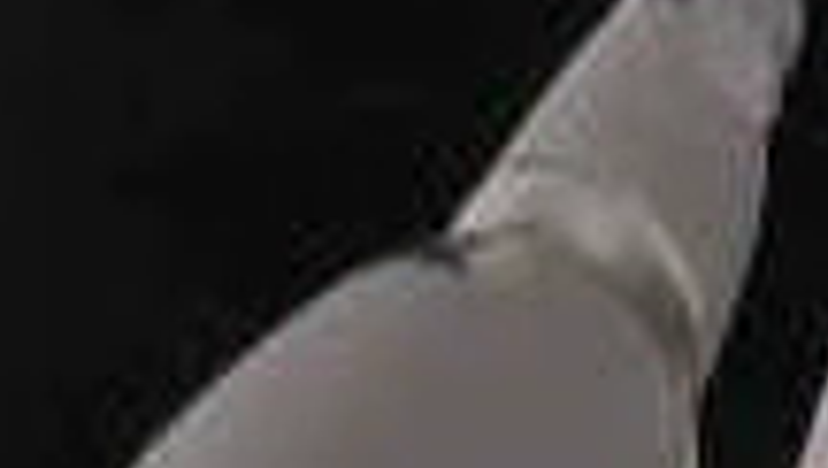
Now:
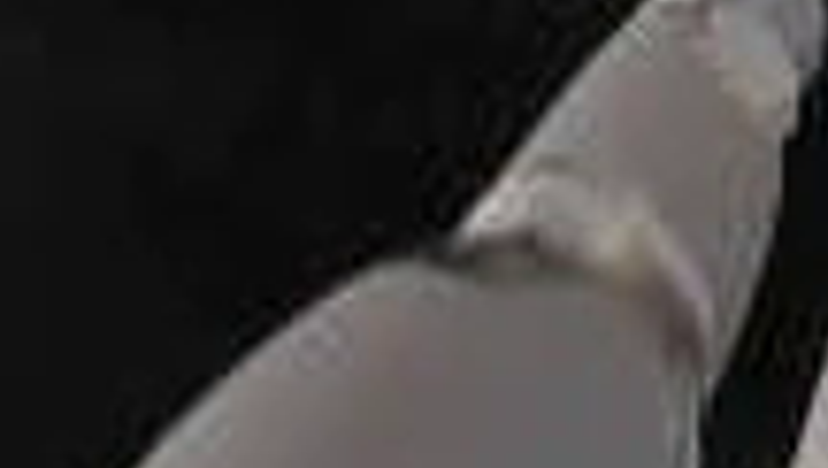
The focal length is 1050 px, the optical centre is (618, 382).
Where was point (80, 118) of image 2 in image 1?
[79, 73]
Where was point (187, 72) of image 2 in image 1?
[187, 35]
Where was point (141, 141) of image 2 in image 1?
[139, 100]
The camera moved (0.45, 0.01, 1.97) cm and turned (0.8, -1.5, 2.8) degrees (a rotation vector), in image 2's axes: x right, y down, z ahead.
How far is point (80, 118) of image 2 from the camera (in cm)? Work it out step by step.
Same point in image 1: (79, 73)
Lens distortion: too large to triangulate
Estimated depth ≈ 78.7 cm
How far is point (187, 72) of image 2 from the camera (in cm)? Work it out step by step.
Same point in image 1: (187, 35)
Lens distortion: too large to triangulate
Estimated depth ≈ 76.9 cm
